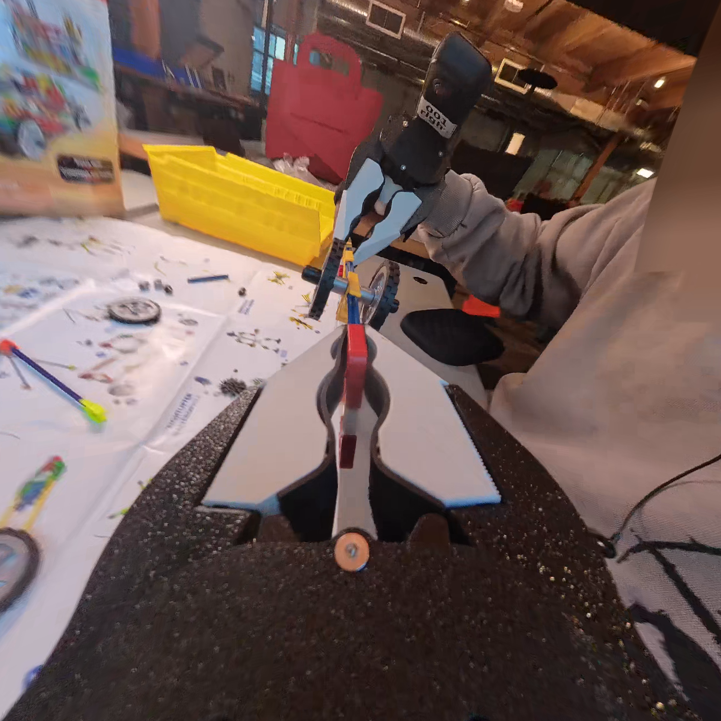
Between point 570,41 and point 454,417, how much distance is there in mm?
6881

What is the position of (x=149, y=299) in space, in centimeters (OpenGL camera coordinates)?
(-23.4, 6.7, -33.5)

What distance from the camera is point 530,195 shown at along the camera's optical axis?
339.1 cm

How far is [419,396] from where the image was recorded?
0.093 m

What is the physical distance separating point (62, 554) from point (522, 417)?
355mm

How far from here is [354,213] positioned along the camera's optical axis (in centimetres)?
28.0

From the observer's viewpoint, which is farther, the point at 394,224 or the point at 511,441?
the point at 394,224

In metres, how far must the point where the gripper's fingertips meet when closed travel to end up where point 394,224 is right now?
0.180

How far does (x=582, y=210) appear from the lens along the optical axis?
398 millimetres

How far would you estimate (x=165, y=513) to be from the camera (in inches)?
2.41

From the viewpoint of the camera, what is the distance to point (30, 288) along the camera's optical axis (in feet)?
0.978

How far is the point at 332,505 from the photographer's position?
21.7 cm

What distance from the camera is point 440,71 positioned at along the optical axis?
0.738ft

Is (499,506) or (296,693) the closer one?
(296,693)

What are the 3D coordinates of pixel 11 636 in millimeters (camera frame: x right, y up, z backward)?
(-153, -121, -132)

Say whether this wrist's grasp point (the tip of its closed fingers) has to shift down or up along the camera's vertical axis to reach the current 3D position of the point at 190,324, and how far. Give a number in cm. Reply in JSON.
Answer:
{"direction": "up", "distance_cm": 2.5}

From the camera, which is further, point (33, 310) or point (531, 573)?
point (33, 310)

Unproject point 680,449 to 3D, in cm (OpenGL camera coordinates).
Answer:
(19.9, -5.5, -18.8)

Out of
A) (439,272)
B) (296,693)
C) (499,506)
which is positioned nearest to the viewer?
(296,693)

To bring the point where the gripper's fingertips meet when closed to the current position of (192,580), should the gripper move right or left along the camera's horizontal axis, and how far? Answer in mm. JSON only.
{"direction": "left", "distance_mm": 27}

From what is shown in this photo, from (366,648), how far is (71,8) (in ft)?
2.077

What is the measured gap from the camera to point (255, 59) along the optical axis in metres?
4.384

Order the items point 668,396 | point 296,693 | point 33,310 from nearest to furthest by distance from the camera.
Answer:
point 296,693 < point 668,396 < point 33,310

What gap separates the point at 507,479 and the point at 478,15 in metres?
7.240

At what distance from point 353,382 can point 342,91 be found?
110.3cm

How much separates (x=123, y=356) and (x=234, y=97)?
4.469 metres

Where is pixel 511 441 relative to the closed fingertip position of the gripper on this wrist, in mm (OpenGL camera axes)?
(39, -35, 75)
